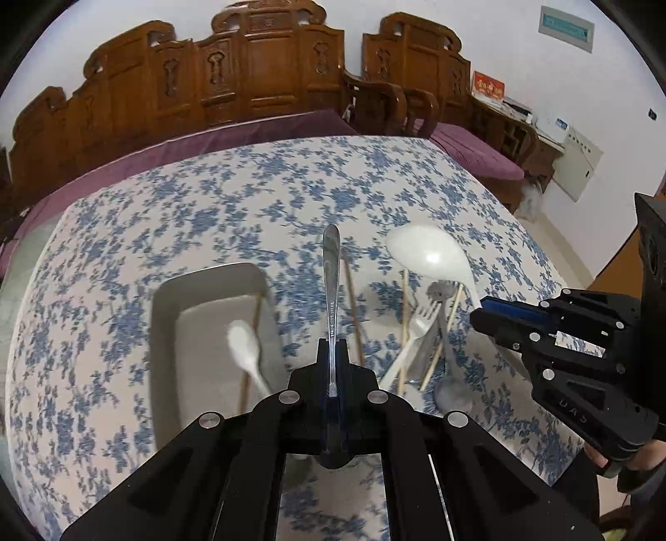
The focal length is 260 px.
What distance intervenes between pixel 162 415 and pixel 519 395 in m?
0.375

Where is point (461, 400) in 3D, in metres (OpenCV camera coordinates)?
(0.136, 0.124, 0.224)

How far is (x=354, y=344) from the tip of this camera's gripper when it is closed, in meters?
0.134

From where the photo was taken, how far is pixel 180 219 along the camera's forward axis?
0.358 metres

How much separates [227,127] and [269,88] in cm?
27.2

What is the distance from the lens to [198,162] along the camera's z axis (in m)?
0.479

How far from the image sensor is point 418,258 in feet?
0.515

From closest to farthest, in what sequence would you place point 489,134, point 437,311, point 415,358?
point 415,358 → point 437,311 → point 489,134

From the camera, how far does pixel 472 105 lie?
1.089 m

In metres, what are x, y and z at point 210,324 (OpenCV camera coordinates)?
(-0.134, 0.045, 0.256)

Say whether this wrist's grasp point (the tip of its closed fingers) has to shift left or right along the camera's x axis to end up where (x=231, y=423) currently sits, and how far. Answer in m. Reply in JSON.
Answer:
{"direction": "left", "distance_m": 0.033}

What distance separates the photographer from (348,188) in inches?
16.88

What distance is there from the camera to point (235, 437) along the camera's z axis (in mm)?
67

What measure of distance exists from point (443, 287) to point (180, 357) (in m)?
0.322

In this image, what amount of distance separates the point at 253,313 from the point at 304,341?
6.4 centimetres

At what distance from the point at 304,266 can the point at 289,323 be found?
0.261 ft

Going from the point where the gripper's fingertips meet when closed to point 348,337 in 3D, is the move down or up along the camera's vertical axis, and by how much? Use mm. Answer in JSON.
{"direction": "down", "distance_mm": 22}

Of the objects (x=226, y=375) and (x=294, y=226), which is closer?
(x=226, y=375)

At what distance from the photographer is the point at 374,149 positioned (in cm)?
54.7

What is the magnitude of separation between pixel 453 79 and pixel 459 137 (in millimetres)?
490

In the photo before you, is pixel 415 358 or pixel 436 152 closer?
pixel 415 358

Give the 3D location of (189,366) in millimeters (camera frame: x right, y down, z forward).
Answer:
(-148, 86, 225)

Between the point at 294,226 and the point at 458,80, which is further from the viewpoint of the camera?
the point at 458,80

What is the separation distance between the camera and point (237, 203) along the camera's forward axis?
15.19 inches

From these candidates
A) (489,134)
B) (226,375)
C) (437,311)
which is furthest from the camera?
(489,134)

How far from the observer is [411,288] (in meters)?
0.307

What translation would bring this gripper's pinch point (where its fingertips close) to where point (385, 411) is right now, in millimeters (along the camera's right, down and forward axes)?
(17, 6, -58)
